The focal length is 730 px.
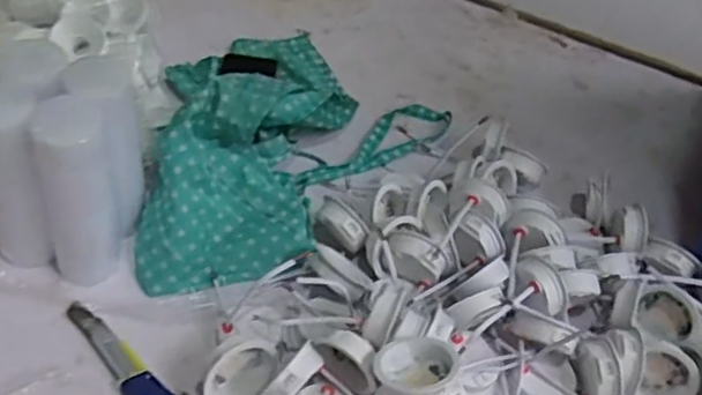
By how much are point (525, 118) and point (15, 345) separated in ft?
2.290

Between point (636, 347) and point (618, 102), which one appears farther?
point (618, 102)

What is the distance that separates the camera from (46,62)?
0.669 meters

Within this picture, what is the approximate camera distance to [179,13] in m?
1.068

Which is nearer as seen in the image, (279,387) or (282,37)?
(279,387)

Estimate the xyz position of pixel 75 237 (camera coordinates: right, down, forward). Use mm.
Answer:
(-267, 39, 706)

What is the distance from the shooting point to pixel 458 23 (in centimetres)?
115.5

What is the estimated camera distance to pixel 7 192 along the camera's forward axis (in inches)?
26.19

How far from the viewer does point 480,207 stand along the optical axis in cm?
79.4

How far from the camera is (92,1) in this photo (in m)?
0.833

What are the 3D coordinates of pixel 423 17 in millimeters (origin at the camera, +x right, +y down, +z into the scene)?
(115, -286, 1160)

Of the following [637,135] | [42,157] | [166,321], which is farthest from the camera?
[637,135]

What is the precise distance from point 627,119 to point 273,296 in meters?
0.597

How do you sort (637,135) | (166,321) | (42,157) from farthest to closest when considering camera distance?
1. (637,135)
2. (166,321)
3. (42,157)

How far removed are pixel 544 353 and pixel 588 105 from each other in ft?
1.512

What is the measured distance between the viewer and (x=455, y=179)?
83.5cm

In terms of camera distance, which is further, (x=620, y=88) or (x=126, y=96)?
(x=620, y=88)

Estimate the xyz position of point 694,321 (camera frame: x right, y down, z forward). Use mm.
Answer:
(349, 126, 741)

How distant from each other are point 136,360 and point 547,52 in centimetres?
78.0

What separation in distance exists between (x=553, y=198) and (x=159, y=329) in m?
0.512

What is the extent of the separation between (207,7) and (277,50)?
143 millimetres

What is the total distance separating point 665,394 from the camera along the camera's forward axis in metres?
0.722

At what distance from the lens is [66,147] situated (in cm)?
61.5
